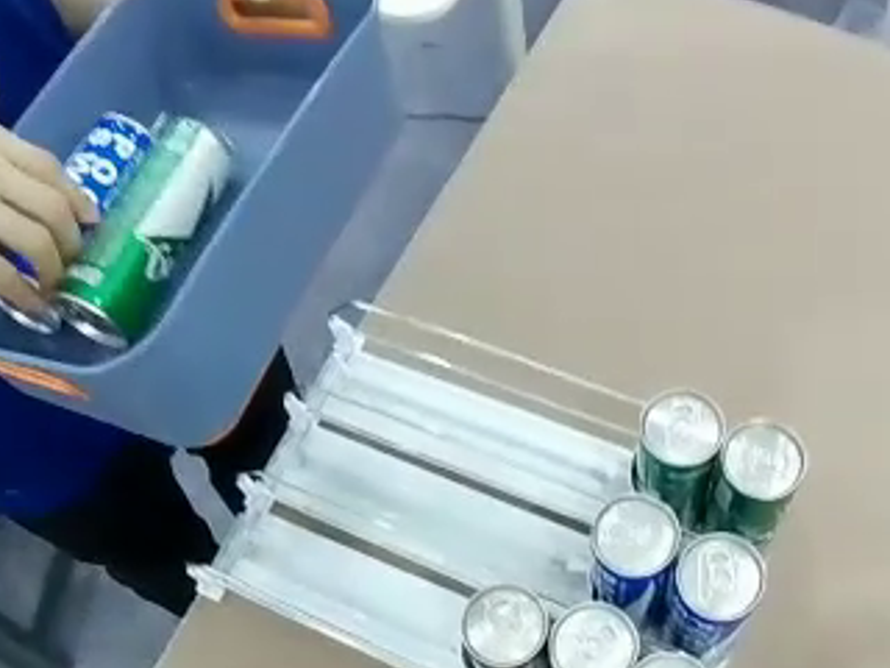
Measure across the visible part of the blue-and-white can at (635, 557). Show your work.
True size ≈ 4.9 cm
Opposite edges: (591, 539), (668, 570)
Size in the image = sqrt((668 - 591)^2 + (570 - 539)^2) = 83 px
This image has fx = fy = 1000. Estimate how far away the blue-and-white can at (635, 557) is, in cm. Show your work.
Depth = focal length * true size / size in the image = 1000 * 4.9 / 83 = 59.0 cm
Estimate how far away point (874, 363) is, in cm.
72.4
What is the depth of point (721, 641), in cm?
58.8
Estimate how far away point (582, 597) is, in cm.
69.5
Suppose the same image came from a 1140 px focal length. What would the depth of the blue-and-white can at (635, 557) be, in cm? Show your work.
Depth = focal length * true size / size in the image = 1140 * 4.9 / 83 = 67.3 cm
